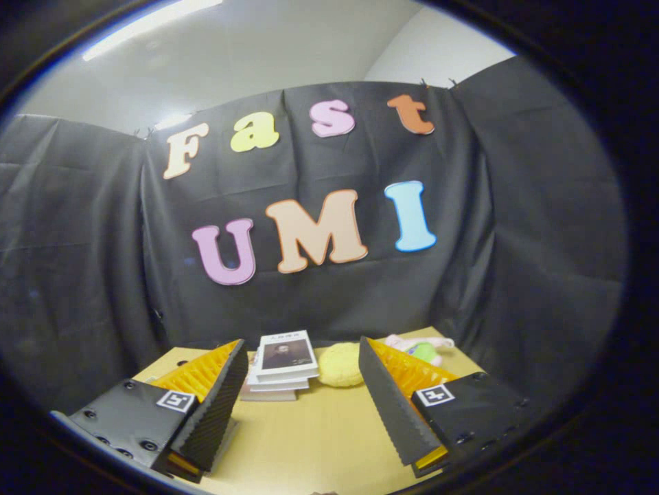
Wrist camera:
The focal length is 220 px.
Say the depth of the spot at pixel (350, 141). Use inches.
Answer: 33.3 in
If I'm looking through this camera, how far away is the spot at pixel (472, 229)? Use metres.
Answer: 0.830 m
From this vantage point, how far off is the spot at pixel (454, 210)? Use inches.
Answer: 32.3 in
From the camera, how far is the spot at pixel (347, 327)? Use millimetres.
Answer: 872 mm
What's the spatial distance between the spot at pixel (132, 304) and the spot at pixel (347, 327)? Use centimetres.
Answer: 101.4 cm
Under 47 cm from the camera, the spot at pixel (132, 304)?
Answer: nope
